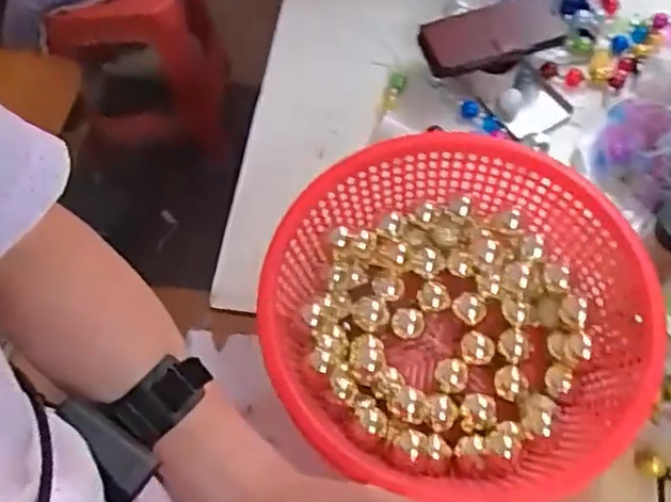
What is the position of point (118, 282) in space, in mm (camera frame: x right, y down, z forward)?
(-139, 21, 462)

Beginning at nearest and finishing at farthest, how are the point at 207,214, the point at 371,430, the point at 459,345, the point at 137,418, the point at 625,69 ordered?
the point at 137,418 < the point at 371,430 < the point at 459,345 < the point at 625,69 < the point at 207,214

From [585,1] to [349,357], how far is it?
0.588 meters

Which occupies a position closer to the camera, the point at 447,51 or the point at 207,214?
the point at 447,51

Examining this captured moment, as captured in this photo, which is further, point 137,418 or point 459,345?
point 459,345

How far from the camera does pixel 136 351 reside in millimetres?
462

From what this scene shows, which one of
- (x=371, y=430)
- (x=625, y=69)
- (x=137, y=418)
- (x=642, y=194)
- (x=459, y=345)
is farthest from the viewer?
(x=625, y=69)

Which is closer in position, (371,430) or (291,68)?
(371,430)

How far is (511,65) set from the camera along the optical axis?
0.882 metres

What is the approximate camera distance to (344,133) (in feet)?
2.935

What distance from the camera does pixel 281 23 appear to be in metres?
1.052

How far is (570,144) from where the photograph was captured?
877 mm

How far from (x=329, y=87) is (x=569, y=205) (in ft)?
1.243

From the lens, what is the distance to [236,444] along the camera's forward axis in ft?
1.555

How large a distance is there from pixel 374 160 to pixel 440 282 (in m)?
0.156

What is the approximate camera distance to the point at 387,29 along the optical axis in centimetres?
98.2

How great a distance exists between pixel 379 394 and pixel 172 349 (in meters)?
0.296

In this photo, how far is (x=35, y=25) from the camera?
135.6cm

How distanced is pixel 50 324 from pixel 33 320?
1.0cm

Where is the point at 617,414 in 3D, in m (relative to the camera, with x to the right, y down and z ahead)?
(0.254, 0.147, 0.639)

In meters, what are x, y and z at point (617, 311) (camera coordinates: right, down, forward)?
(0.284, 0.061, 0.713)

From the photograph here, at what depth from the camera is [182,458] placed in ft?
1.535

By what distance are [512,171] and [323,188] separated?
0.653 ft
